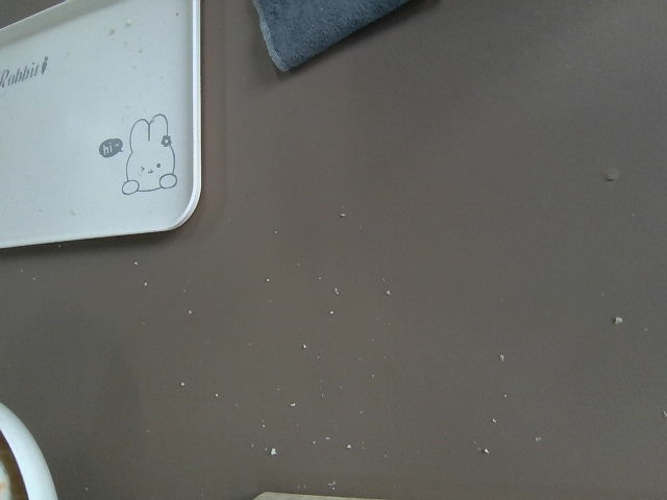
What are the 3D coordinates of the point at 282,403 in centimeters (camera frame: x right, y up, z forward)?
(-3.6, -10.7, 33.2)

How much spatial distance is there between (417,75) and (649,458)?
0.822ft

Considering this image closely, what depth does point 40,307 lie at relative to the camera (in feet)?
1.462

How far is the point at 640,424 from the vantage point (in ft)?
0.802

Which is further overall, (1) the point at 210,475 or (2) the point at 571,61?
(1) the point at 210,475

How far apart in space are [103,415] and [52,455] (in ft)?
0.247

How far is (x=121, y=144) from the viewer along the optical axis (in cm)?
41.3

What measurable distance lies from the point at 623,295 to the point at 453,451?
0.421 ft

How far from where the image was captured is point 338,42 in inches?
13.05

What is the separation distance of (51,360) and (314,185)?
298 mm

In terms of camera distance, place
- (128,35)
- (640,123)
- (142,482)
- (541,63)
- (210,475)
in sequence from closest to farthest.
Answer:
(640,123) → (541,63) → (210,475) → (142,482) → (128,35)

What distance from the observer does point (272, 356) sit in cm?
33.8

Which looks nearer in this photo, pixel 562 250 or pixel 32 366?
pixel 562 250

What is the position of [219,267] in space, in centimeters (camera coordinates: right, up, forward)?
(-8.7, -1.4, 36.3)

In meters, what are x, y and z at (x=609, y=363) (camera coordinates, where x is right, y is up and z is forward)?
(0.144, -0.060, 0.252)

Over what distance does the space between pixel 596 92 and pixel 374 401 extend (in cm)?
22.2

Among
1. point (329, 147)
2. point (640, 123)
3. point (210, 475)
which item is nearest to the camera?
point (640, 123)

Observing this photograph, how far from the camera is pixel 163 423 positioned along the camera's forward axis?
1.231 ft

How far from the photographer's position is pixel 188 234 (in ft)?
1.238

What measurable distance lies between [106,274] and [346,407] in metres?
0.240

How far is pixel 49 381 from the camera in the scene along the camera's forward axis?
0.433 metres

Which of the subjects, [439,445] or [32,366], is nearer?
[439,445]

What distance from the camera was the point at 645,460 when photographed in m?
0.243
